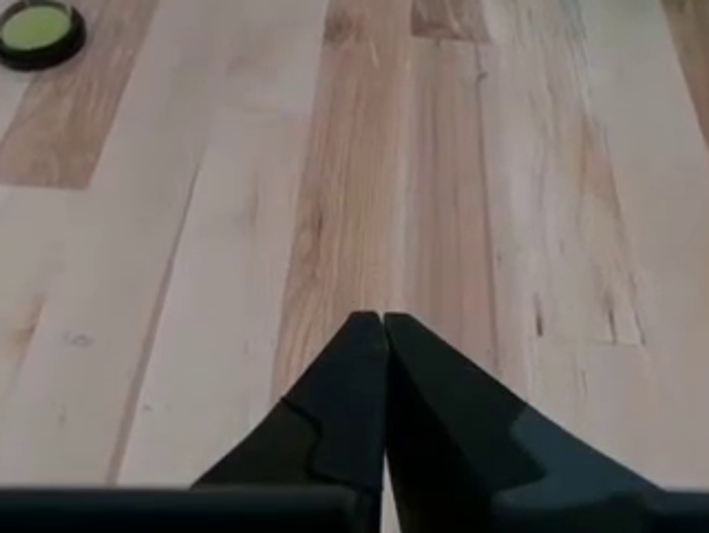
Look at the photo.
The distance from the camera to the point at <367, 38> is 351 millimetres.
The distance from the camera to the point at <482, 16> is 366 millimetres.
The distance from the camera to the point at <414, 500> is 86 millimetres.
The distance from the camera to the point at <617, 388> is 254 millimetres.
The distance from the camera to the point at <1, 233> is 274 millimetres.
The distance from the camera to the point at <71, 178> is 292 millimetres.
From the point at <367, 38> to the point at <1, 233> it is 192 millimetres.
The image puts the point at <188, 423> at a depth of 237 millimetres.
